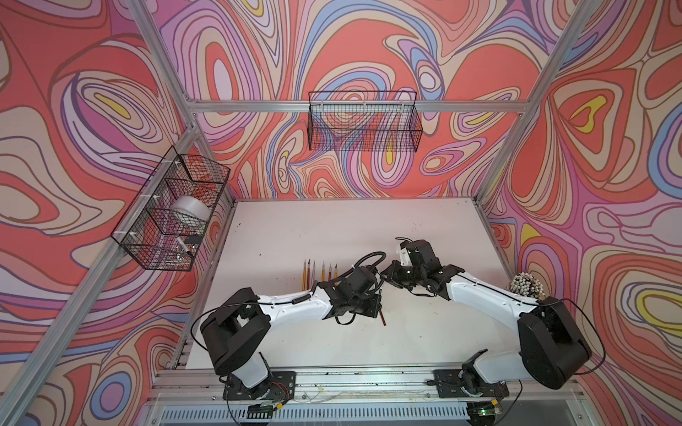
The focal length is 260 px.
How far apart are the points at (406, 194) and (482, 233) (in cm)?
37.1
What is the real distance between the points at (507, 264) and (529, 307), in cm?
67.8
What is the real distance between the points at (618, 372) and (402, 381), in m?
0.525
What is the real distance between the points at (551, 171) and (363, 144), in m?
0.648
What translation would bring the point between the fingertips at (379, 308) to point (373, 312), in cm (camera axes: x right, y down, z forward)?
-3.2, -2.2, -9.9
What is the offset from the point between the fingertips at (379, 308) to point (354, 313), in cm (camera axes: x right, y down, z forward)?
-8.6, -1.6, -9.5
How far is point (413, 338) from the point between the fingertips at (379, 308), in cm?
15.0
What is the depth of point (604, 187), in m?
0.664
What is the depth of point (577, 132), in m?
0.740
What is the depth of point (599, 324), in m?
0.679
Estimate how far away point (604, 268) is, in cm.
66.4
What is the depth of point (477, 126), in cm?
100.4
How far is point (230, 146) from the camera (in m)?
1.047
